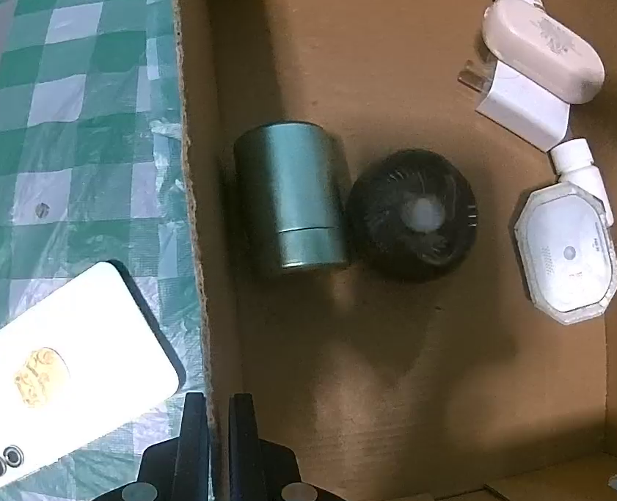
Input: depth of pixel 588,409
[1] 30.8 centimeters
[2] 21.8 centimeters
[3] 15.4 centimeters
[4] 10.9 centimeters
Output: 2
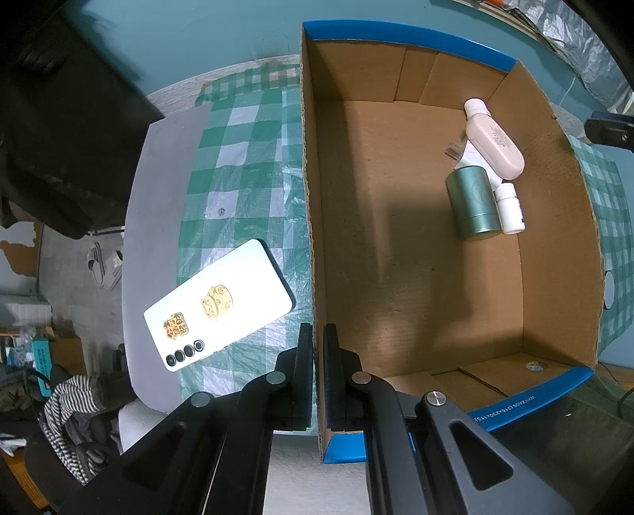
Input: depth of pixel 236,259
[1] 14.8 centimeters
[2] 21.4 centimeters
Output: 2
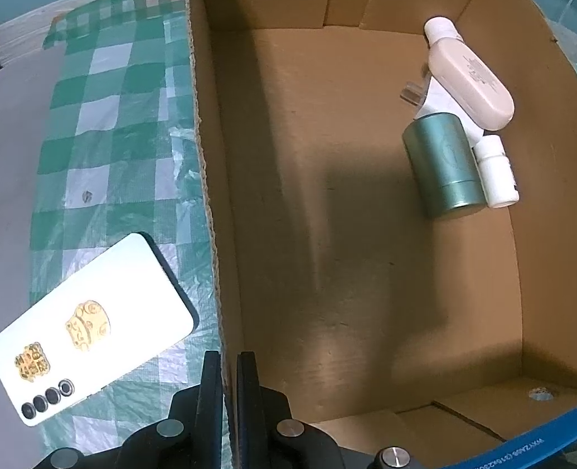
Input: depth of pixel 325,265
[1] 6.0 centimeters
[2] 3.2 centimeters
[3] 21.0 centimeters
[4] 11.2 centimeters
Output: 3
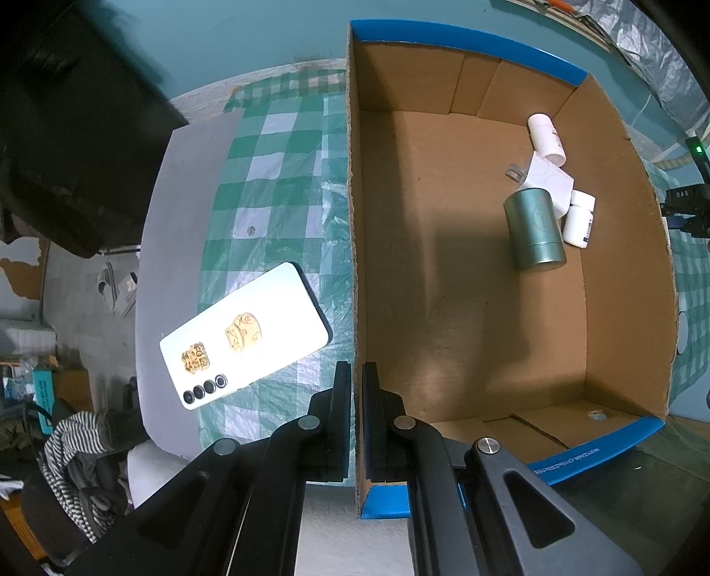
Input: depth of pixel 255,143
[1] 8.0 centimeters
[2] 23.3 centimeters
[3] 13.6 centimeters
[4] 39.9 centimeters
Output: 2
